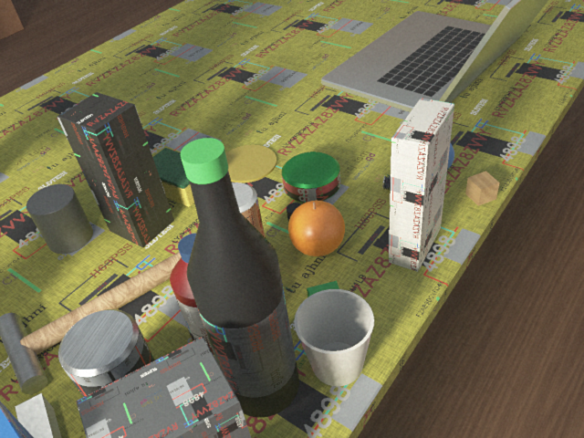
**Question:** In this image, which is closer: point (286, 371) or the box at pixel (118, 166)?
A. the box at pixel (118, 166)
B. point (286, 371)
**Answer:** B. point (286, 371)

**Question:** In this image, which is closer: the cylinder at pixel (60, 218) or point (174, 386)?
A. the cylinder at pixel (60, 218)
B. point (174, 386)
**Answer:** B. point (174, 386)

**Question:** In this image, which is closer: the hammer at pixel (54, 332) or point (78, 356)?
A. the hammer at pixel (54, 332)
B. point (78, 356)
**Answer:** B. point (78, 356)

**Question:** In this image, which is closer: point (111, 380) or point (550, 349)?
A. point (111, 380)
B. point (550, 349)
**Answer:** A. point (111, 380)

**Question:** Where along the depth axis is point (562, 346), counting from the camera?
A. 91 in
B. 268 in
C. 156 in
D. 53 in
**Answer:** D. 53 in

